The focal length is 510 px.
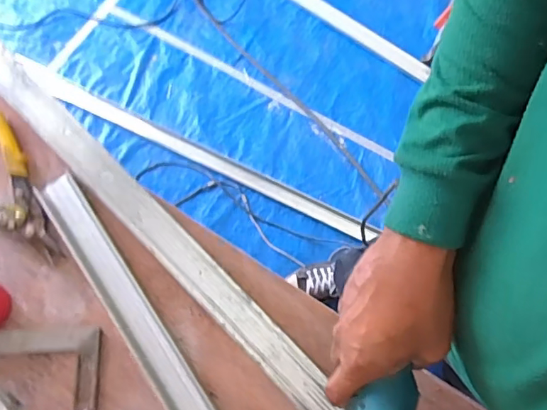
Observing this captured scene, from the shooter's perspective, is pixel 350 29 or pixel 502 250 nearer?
pixel 502 250

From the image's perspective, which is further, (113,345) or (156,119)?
(156,119)

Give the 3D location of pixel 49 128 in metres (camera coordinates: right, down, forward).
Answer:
(-0.297, -0.100, 0.753)

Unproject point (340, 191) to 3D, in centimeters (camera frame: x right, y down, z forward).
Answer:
(18.6, -3.5, 141.6)

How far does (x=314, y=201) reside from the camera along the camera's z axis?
1.413 m

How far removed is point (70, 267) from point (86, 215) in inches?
2.86

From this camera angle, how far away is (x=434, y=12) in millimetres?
1559

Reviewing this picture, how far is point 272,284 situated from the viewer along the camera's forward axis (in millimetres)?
662

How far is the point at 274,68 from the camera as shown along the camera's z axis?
156.6cm

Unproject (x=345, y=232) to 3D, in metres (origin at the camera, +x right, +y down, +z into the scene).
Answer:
(0.195, 0.074, 1.375)

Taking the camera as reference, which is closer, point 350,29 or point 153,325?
point 153,325

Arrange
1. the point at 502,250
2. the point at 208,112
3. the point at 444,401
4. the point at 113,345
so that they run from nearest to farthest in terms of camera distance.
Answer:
the point at 502,250 < the point at 444,401 < the point at 113,345 < the point at 208,112

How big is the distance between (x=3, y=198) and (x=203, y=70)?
0.943 metres

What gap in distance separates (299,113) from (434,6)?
53.5cm

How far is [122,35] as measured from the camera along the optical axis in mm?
1654

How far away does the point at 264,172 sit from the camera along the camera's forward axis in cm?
145.3

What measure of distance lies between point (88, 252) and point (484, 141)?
1.794 feet

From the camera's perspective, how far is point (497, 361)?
0.315 metres

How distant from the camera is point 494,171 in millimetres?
325

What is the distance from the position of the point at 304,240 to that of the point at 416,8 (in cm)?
80.2

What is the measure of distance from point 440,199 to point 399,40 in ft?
4.411

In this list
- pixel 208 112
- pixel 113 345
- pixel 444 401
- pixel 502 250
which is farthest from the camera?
pixel 208 112

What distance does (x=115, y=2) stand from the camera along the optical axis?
1680 mm
